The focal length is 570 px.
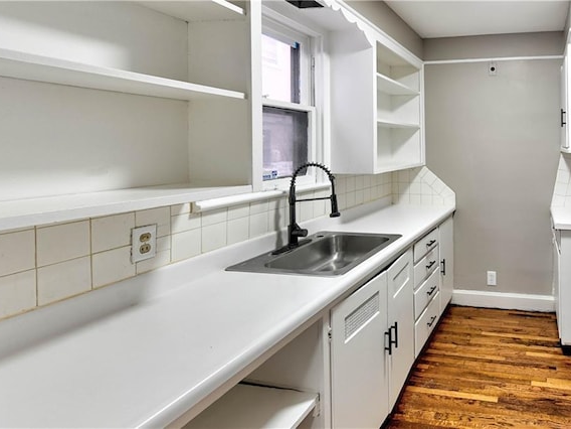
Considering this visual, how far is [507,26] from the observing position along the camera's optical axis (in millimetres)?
4408

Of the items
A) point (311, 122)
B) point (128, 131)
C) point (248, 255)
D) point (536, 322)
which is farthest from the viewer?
point (536, 322)

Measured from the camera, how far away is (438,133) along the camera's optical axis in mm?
4888

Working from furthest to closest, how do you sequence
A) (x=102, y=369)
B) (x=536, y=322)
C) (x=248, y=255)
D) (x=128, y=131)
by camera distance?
(x=536, y=322), (x=248, y=255), (x=128, y=131), (x=102, y=369)

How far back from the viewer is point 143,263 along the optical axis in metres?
1.84

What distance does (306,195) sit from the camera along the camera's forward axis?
3.12 meters

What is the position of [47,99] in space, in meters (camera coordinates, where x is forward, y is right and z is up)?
(1.47, -0.61, 0.30)

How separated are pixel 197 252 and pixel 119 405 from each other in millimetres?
1066

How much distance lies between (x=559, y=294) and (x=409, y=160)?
1.63m

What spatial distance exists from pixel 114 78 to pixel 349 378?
4.46ft

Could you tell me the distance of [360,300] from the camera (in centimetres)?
219

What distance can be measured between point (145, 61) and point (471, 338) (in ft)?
10.6

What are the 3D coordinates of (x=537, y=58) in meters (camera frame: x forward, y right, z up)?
(4.58, 2.05, 1.26)

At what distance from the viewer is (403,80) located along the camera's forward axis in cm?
474

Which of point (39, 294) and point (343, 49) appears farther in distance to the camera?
point (343, 49)

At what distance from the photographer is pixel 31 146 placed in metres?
1.43

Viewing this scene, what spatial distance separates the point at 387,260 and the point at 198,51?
122cm

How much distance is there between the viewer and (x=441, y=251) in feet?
13.8

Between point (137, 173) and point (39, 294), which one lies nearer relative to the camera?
point (39, 294)

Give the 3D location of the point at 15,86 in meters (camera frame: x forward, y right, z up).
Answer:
(1.38, -0.65, 0.31)

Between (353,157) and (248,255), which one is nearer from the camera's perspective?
(248,255)

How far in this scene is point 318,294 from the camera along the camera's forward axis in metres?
1.84

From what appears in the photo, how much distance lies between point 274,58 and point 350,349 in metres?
1.57
